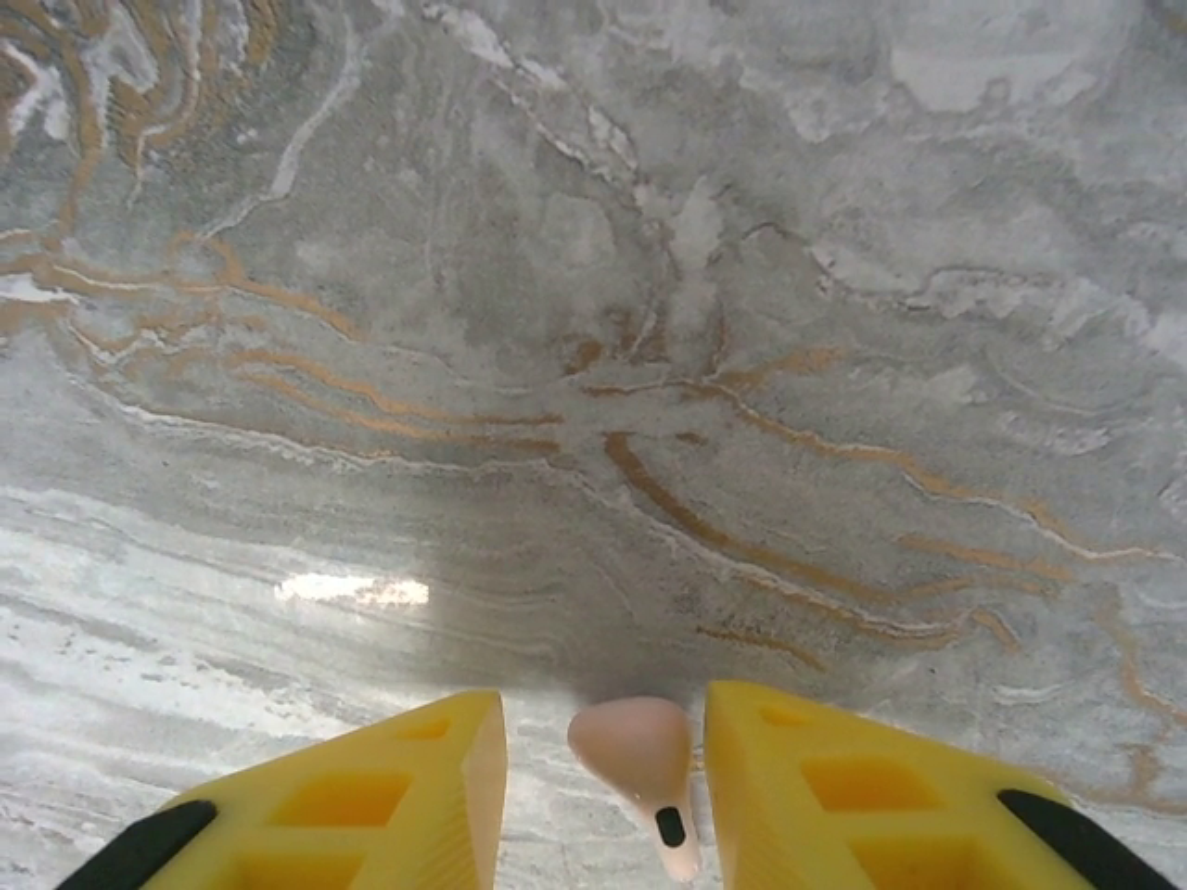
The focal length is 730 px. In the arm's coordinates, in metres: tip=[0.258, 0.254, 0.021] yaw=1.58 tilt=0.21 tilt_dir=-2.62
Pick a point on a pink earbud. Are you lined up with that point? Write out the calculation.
Pink earbud: pixel (633, 742)
Where the gripper would land: (609, 684)
Offset right in the picture ≈ 0.004 m
Offset up in the picture ≈ -0.005 m
Picture right, in the arm's axes = (cos(yaw), sin(yaw)) = (cos(1.58), sin(1.58)) = (-0.009, 1.000)
Picture up, in the arm's axes = (-sin(yaw), cos(yaw)) = (-1.000, -0.009)
Move = offset right × picture right + offset up × picture up = 0.004 × (-0.009, 1.000) + (-0.005) × (-1.000, -0.009) = (0.005, 0.004) m
Goal = tip + move = (0.258, 0.254) + (0.005, 0.004) = (0.263, 0.258) m
Distance to move = √(0.005² + 0.004²) = 0.006 m
Lined up (within 0.02 m)? 0.006 < 0.02, so yes
